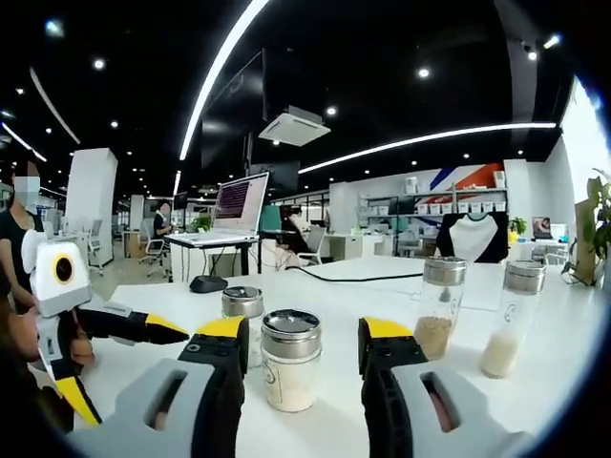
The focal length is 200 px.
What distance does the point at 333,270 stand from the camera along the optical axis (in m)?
0.72

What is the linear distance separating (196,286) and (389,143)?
4.04 m

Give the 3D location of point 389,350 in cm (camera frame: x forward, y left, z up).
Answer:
(6.9, -3.7, -5.2)

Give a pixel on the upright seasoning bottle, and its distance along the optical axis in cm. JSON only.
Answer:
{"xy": [289, 372], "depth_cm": 11.5}

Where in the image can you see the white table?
[535, 382]

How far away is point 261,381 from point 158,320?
0.12m

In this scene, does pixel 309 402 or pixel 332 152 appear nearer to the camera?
pixel 309 402

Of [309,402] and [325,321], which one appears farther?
[325,321]

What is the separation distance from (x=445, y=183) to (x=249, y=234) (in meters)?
5.19

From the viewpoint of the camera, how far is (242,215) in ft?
2.45

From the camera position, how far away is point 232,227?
770 millimetres

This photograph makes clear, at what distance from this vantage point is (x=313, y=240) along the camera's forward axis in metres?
2.58

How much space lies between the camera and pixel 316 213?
5.66 metres

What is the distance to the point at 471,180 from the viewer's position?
3.49 meters

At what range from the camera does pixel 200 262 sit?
71.98 inches

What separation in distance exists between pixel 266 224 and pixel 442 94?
3.20 m

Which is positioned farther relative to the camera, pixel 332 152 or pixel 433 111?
pixel 332 152

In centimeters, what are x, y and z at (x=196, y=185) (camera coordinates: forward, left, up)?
(548.7, 330.1, 133.8)

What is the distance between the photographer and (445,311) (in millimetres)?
164
